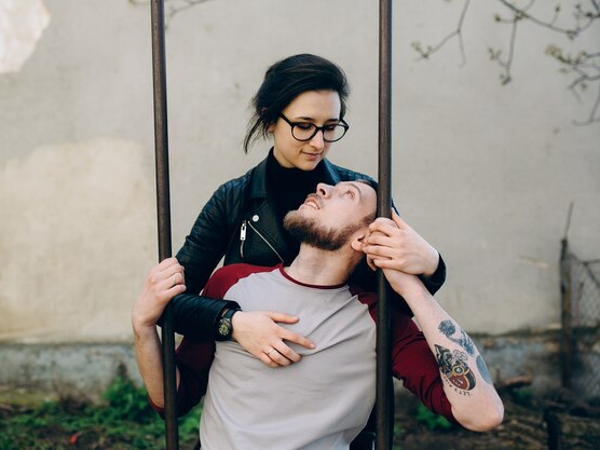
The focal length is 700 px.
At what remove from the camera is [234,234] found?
2.48 metres

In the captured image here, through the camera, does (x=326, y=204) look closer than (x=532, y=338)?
Yes

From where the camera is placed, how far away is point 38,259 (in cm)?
438

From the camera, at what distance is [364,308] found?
79.0 inches

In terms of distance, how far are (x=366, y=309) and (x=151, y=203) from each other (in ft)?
8.82

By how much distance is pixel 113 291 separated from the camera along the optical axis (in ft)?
14.4

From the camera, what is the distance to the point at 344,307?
201 cm

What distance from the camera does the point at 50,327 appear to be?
4408mm

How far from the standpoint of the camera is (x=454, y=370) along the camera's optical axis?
1.72m

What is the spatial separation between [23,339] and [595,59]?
3994mm

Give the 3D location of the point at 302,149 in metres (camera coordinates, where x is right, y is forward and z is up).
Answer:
(0.01, 2.34, 0.25)

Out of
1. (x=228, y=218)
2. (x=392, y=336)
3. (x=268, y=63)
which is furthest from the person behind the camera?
(x=268, y=63)

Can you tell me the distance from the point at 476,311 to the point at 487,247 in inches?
16.2

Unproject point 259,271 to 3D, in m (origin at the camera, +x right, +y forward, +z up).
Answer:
(-0.12, 2.14, -0.14)

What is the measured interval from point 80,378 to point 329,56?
2540 millimetres

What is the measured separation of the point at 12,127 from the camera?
4.35 metres

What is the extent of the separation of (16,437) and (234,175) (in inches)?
78.3

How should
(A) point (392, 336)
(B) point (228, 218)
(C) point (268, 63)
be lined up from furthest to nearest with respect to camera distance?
(C) point (268, 63) → (B) point (228, 218) → (A) point (392, 336)

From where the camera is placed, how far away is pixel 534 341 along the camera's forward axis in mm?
4548

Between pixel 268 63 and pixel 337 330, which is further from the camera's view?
pixel 268 63

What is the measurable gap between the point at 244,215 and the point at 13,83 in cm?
260

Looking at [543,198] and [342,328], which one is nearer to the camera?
[342,328]

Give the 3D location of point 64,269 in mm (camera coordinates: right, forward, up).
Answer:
(-1470, 4382, -276)
